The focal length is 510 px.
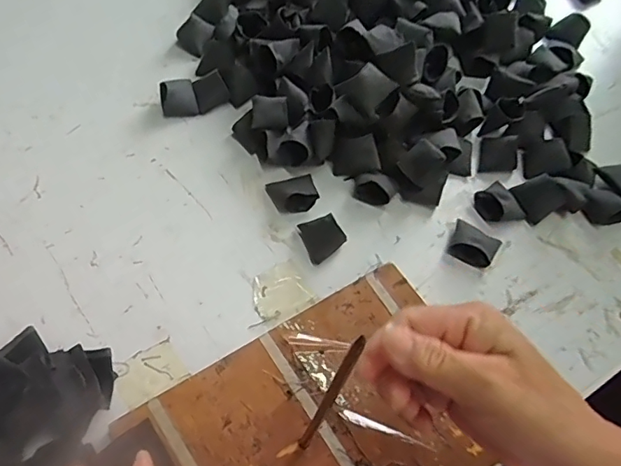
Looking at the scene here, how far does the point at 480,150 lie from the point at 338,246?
0.647 feet

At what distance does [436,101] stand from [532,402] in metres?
0.349

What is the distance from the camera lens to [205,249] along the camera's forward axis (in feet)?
1.504

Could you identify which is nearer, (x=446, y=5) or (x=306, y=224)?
(x=306, y=224)

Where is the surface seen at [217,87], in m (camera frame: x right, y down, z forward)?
(-0.100, -0.150, 0.539)

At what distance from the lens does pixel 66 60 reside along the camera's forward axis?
1.811ft

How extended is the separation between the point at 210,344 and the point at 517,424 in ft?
0.822

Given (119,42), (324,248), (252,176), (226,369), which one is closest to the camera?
(226,369)

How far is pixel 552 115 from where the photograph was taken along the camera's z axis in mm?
562

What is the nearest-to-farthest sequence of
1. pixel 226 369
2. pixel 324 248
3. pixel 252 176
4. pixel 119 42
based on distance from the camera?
pixel 226 369 → pixel 324 248 → pixel 252 176 → pixel 119 42

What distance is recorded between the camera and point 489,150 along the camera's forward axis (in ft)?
1.782

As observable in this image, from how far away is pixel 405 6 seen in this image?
0.569 meters

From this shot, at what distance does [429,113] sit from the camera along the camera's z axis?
52.2 cm

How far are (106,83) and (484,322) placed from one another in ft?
1.539

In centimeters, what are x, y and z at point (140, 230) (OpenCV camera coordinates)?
(-15.9, -0.1, 45.8)

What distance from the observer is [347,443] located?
0.375m

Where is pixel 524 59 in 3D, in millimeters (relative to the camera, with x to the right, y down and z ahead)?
(235, -189, 609)

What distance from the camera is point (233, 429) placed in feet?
1.208

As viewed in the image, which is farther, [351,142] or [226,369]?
[351,142]

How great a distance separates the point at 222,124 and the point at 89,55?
0.574 ft

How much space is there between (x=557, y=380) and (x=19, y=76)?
22.34 inches

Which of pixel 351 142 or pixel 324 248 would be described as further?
pixel 351 142

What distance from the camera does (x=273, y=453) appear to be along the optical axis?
1.190ft
